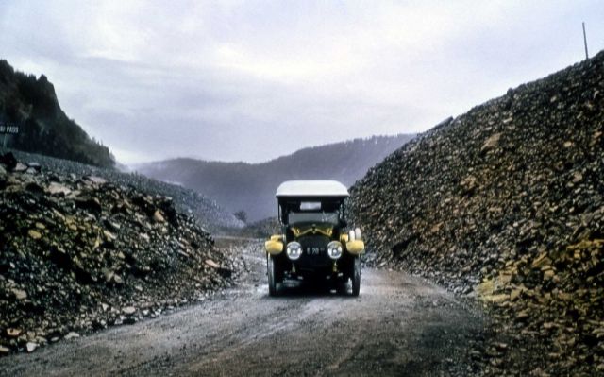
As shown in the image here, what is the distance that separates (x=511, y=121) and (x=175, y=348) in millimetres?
23604

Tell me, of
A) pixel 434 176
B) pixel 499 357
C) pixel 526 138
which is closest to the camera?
pixel 499 357

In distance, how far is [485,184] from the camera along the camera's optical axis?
72.3 feet

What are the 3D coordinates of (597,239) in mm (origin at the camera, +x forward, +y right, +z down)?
(10227, 5907, 1018)

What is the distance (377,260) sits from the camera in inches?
934

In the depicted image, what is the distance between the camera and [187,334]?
7688mm

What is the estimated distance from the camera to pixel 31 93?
52.5 meters

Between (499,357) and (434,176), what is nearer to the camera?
(499,357)

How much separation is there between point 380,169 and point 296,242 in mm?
26607

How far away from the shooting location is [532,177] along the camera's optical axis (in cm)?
1938

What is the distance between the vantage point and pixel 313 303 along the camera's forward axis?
34.4 ft

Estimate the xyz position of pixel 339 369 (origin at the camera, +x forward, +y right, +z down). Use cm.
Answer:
(573, 42, 203)

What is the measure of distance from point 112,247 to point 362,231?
65.8 feet

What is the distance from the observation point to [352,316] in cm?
892

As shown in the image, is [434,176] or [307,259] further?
[434,176]

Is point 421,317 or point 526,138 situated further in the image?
point 526,138

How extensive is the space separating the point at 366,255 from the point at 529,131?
953cm

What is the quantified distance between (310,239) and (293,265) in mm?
713

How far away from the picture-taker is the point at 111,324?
849 cm

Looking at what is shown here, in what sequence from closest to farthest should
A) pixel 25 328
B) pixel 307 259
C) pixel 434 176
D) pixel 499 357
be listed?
pixel 499 357 < pixel 25 328 < pixel 307 259 < pixel 434 176

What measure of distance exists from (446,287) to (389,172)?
21326mm

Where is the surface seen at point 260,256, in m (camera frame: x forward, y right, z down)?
(25.89, -2.08, 3.43)

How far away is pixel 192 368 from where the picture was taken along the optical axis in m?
5.79
